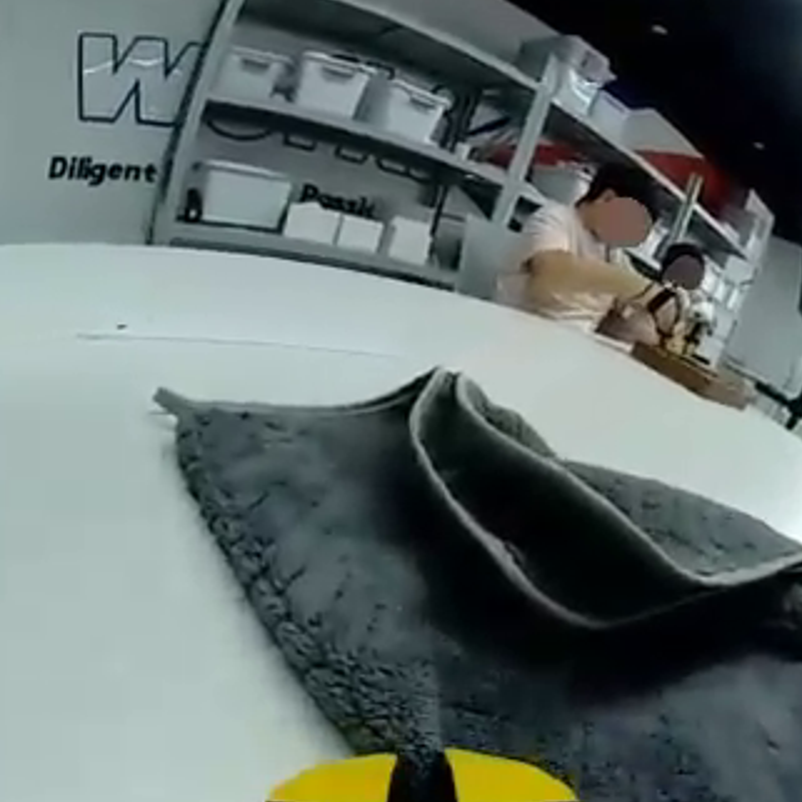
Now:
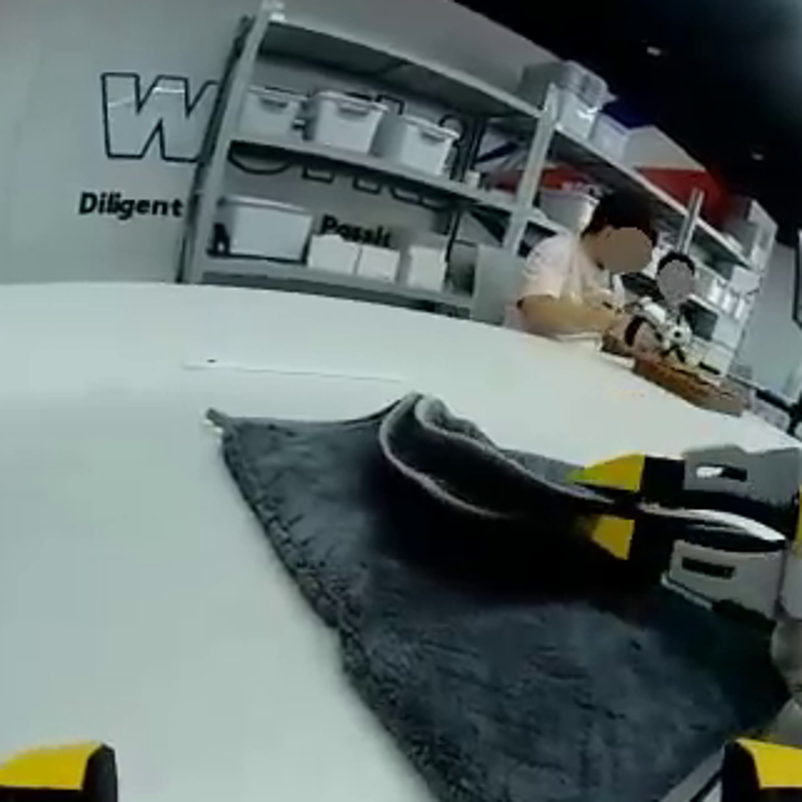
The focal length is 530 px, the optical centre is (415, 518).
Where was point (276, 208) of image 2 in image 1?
[253, 174]
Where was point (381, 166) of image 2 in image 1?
[366, 131]
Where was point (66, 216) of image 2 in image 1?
[34, 181]
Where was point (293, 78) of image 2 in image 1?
[278, 39]
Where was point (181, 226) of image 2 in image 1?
[153, 192]
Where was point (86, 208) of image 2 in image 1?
[55, 173]
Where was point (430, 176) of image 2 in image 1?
[419, 144]
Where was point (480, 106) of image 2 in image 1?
[475, 76]
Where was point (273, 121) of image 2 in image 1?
[254, 82]
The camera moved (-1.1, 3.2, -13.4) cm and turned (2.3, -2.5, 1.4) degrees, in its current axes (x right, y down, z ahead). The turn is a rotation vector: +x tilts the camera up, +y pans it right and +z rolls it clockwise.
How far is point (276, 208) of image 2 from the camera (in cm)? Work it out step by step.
In image 1: (253, 174)
Lens distortion: too large to triangulate
Estimated depth ≈ 204.1 cm
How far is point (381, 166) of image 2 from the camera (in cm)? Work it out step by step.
In image 1: (366, 131)
Lens distortion: too large to triangulate
Estimated depth ≈ 191.4 cm
